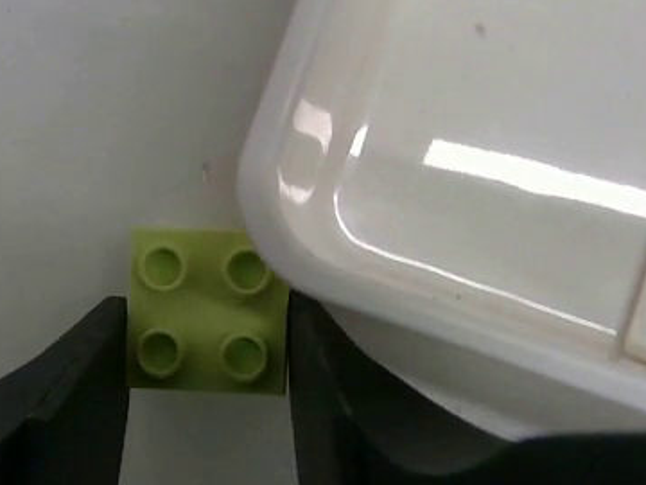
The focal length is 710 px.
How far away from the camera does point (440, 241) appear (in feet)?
0.504

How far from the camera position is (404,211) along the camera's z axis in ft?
0.504

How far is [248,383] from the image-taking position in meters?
0.136

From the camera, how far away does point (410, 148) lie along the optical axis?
0.154 meters

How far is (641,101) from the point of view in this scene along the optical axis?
154mm

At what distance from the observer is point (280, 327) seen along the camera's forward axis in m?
0.136

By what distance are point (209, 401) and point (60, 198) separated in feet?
0.184

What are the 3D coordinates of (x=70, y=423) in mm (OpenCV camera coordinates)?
(-32, 23, 88)

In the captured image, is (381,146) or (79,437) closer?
(79,437)

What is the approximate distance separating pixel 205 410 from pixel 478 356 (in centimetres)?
5.9

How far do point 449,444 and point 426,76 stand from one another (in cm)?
9.8

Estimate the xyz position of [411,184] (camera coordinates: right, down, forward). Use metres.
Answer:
(0.018, -0.012, 0.154)

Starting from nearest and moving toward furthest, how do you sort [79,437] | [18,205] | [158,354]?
[79,437] → [158,354] → [18,205]

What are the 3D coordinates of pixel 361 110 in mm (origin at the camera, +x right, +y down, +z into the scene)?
(8, -28, 153)

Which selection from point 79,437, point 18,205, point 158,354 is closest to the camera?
point 79,437

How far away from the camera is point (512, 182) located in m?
0.154

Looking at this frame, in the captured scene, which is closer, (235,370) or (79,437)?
(79,437)

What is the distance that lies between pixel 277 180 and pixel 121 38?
0.081 m

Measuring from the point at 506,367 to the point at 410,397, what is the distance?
6.8 centimetres

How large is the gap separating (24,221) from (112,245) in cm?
2.1

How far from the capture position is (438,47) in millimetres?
154

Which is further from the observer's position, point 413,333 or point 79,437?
point 413,333

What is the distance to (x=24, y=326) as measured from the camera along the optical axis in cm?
15.4
